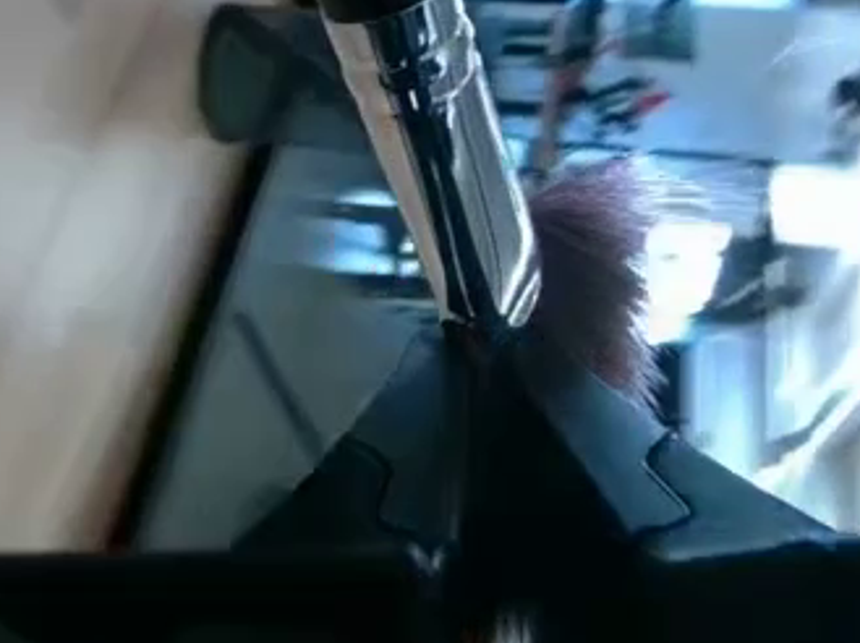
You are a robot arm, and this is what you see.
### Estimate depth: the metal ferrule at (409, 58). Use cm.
9 cm

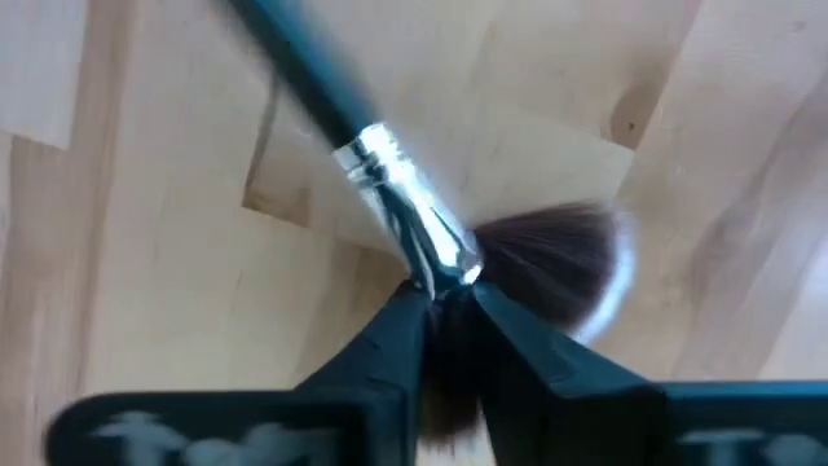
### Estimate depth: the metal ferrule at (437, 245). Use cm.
9 cm

